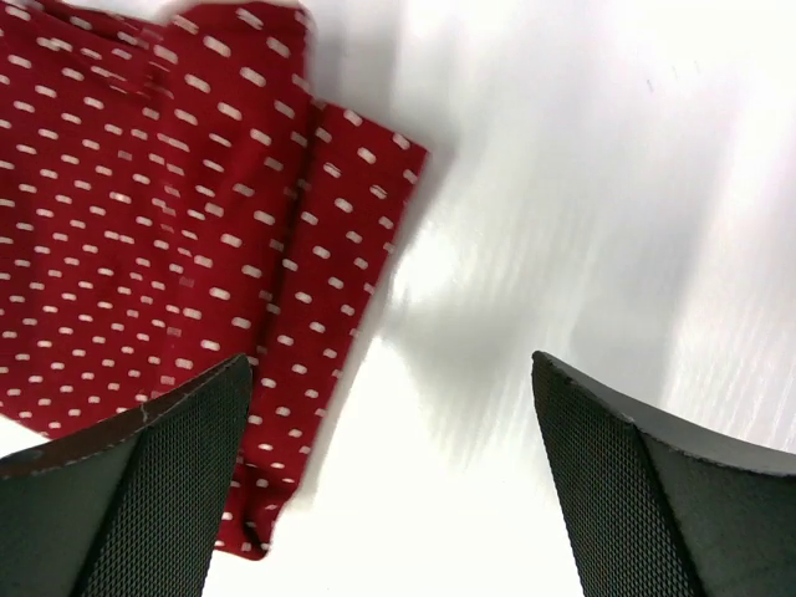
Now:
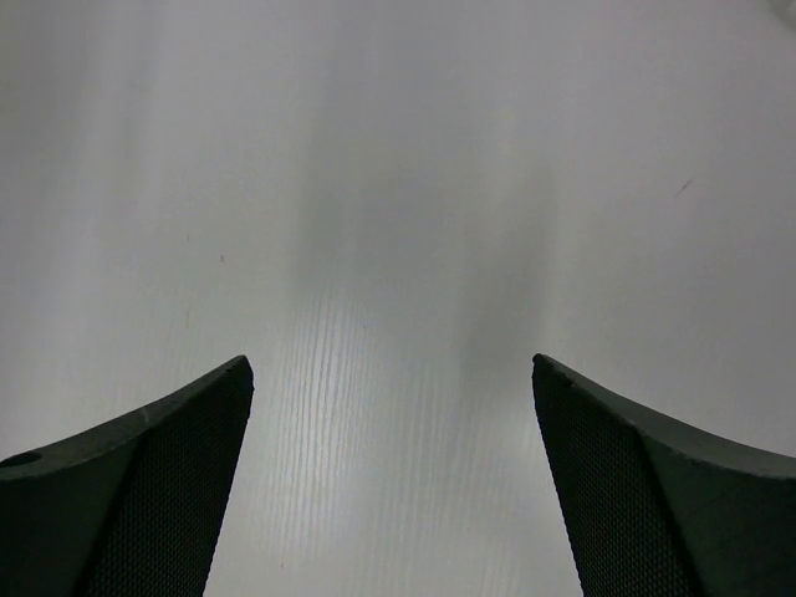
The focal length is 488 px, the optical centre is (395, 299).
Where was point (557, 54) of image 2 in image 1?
out of view
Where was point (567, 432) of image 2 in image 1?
on the gripper
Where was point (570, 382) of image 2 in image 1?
on the gripper
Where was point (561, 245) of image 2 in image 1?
out of view
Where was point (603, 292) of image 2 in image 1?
out of view
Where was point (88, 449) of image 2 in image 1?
on the gripper
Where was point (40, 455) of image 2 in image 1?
on the gripper
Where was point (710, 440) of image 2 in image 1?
on the gripper
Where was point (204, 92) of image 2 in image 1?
out of view
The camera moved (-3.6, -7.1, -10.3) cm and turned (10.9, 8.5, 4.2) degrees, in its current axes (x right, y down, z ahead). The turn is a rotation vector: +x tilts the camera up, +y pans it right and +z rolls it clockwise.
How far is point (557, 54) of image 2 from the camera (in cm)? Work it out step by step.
Match in image 1: out of view, so can't triangulate
Estimated depth ≈ 28.8 cm
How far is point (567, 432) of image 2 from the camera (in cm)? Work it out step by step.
Match in image 1: it moves with the camera, so can't triangulate
Estimated depth ≈ 11.9 cm
